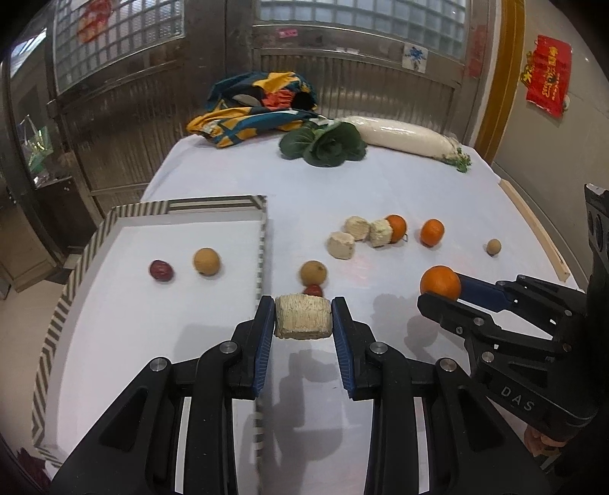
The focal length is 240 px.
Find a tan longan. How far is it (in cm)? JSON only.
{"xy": [206, 261], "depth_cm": 21.0}
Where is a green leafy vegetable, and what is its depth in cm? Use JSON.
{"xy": [327, 144], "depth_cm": 40.6}
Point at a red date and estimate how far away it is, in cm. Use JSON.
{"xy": [161, 270], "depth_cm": 20.5}
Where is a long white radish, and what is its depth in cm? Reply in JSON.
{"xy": [407, 136], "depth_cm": 43.6}
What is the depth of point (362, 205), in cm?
31.6
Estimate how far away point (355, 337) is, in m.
0.086
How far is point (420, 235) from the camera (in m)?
0.282
